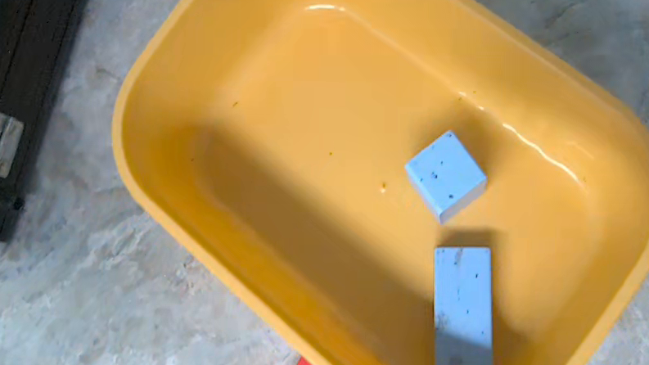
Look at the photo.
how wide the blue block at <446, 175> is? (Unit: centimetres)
I'd say 3.0 centimetres.
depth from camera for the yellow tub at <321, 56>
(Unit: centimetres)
Its depth is about 32.6 centimetres.
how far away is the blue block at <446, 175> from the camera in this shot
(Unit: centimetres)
About 27.4 centimetres.
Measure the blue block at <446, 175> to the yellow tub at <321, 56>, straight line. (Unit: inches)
Roughly 4.3 inches in a straight line.
